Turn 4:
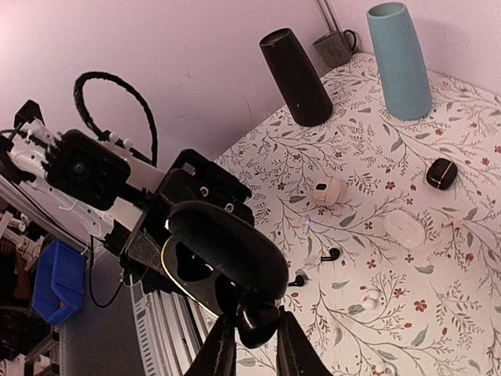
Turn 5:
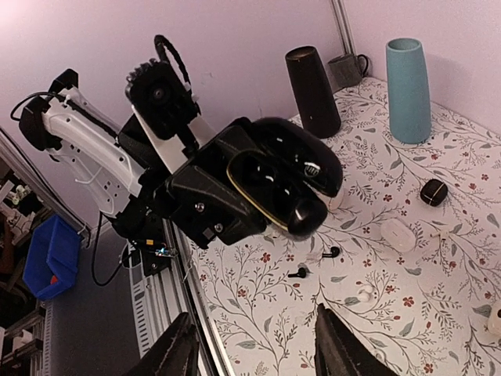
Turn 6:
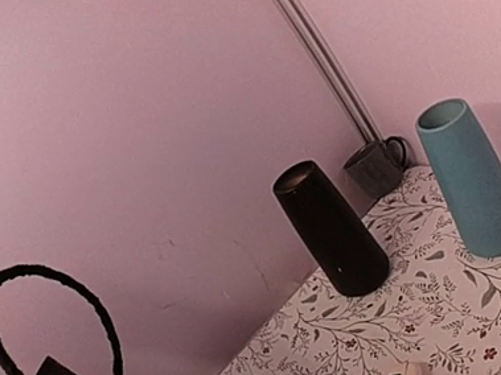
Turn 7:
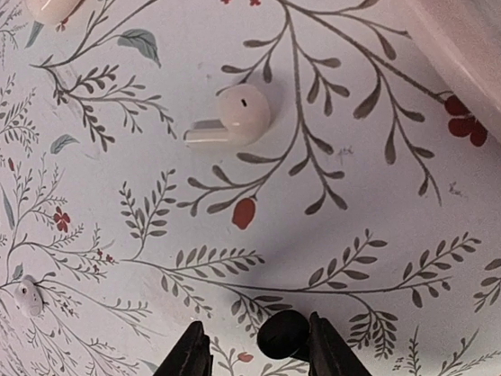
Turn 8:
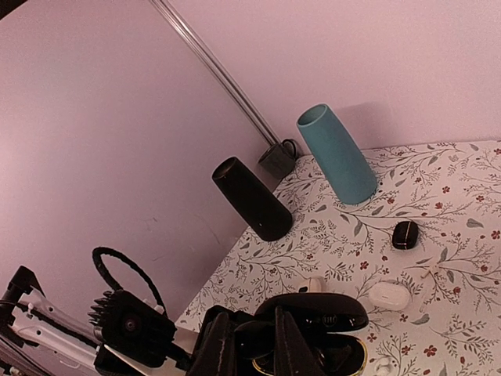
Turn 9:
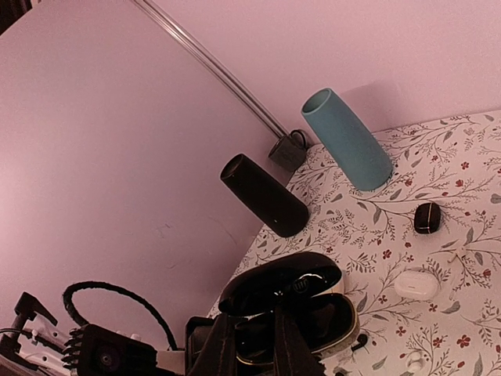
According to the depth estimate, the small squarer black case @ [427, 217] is 34.7 cm from the camera.
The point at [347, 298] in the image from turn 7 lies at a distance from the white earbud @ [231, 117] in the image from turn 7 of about 6.8 cm.
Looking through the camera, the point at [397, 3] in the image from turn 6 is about 62.9 cm away.
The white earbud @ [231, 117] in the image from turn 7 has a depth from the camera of 8.6 cm.
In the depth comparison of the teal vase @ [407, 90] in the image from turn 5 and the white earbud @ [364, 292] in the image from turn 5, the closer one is the white earbud.
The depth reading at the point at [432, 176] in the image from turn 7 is 8.0 cm.
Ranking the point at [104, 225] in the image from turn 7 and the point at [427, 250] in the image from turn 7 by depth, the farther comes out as the point at [104, 225] in the image from turn 7.
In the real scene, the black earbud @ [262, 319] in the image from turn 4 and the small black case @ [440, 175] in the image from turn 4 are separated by 37.8 cm, point to point.
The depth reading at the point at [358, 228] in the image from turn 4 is 38.0 cm.
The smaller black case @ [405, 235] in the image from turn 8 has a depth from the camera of 38.4 cm.
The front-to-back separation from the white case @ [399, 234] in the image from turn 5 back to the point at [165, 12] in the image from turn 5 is 15.8 cm.
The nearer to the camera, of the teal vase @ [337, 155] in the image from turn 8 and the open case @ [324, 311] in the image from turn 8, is the open case.
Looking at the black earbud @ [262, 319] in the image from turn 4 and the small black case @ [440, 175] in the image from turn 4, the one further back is the small black case.
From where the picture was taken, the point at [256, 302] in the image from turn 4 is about 8.4 cm away.
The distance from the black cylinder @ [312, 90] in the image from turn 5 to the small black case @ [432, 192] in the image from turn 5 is 32.4 cm.
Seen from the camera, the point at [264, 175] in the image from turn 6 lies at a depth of 82.7 cm.
